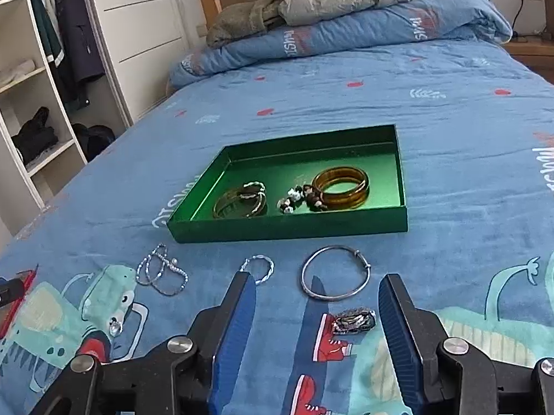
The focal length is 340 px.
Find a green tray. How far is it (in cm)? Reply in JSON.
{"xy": [287, 230], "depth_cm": 38.0}
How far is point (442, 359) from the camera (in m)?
0.067
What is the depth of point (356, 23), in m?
1.268
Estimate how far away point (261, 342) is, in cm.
27.9
